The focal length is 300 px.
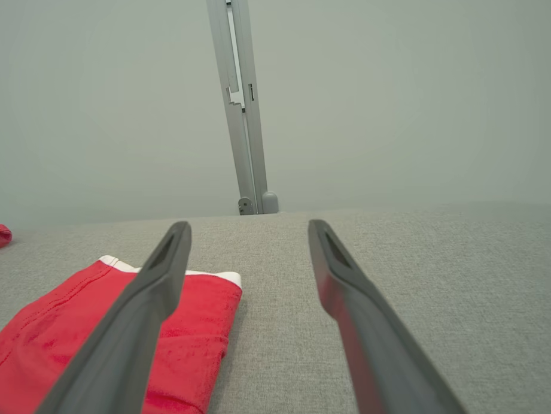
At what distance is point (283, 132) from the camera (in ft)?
2.240

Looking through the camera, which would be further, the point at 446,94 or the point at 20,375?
the point at 446,94

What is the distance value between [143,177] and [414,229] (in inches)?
24.84

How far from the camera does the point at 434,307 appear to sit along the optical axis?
25.7 centimetres

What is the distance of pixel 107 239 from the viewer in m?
0.388

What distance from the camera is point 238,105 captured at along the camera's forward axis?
2.130ft

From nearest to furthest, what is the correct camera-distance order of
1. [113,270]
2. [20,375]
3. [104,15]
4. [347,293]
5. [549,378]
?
[347,293], [20,375], [549,378], [113,270], [104,15]

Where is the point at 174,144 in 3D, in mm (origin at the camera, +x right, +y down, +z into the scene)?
(-244, -153, 687)

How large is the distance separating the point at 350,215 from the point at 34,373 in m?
0.361

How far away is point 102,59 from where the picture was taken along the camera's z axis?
0.594 metres

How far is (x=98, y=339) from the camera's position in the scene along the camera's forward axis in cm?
6.0

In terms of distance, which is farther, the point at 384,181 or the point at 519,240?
the point at 384,181

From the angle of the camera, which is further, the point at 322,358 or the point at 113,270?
the point at 113,270

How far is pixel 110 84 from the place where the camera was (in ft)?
2.027

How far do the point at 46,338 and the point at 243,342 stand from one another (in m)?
0.145

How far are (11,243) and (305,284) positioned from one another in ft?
1.494

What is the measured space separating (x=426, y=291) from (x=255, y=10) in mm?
570

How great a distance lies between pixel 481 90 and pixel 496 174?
0.664 ft

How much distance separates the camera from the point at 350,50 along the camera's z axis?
1.971ft

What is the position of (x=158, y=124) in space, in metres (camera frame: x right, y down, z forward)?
(-0.277, -0.195, 0.663)

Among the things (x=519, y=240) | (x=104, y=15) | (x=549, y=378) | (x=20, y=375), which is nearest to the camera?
(x=20, y=375)

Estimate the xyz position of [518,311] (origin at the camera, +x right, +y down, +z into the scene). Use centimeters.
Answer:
(19.3, 8.3, 25.1)

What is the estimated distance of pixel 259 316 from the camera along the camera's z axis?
25.3 centimetres
